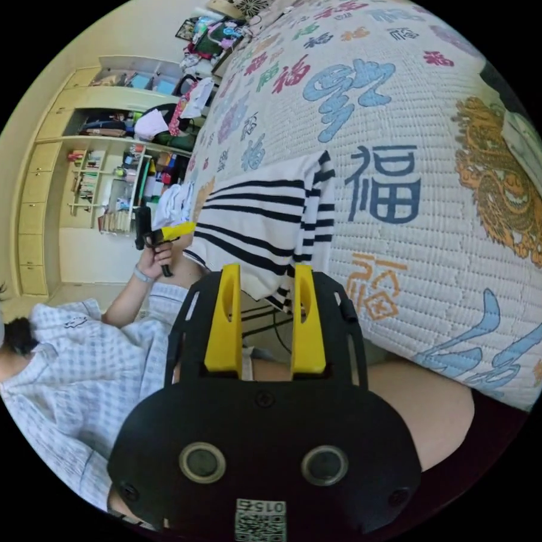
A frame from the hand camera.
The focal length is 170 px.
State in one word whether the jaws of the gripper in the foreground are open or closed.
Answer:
Open
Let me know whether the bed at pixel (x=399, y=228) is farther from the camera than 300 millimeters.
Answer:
nope
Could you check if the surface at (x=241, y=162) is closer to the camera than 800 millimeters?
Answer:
yep
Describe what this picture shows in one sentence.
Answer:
A fisheye view from a black and yellow gripper shows a striped garment on a bed with a colourful character-patterned cover, next to a seated person holding another gripper, with cluttered shelves in the background.
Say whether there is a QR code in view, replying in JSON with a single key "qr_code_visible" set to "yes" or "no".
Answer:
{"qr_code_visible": "yes"}
